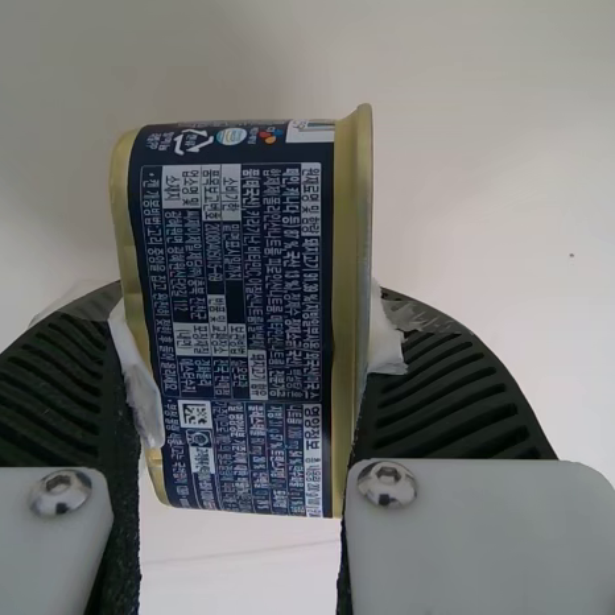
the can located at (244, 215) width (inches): 1.8
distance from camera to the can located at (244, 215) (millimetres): 90
